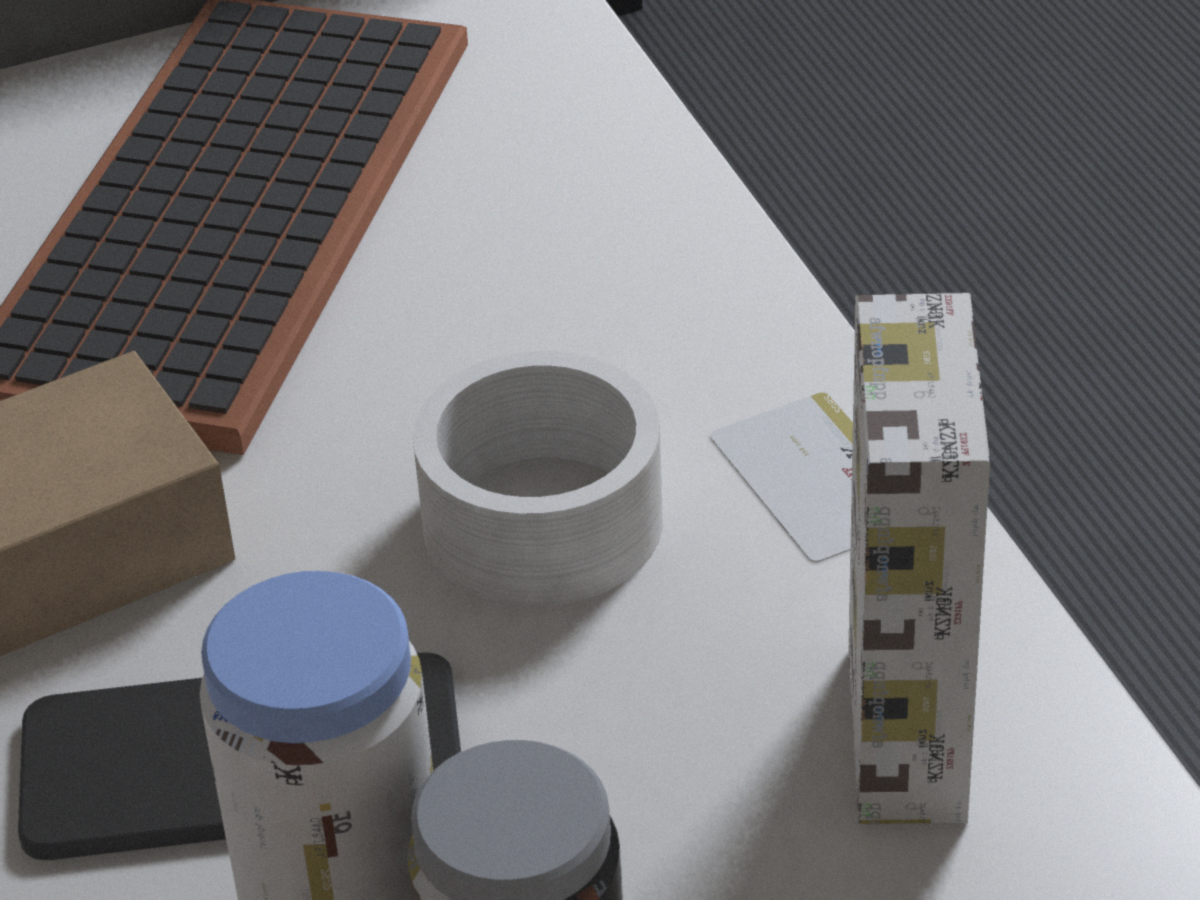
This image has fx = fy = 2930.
The jar @ [315, 737] and the card @ [799, 469] differ in depth, and the closer of them is the jar.
In the comparison between the box @ [916, 555] and the keyboard @ [229, 207], the closer to the camera is the box.
The vector from the card @ [799, 469] to pixel [308, 565] has a length of 20 centimetres.
Pixel [731, 288] has a depth from the camera of 125 centimetres.
The camera depth at pixel [433, 702] is 106 centimetres.
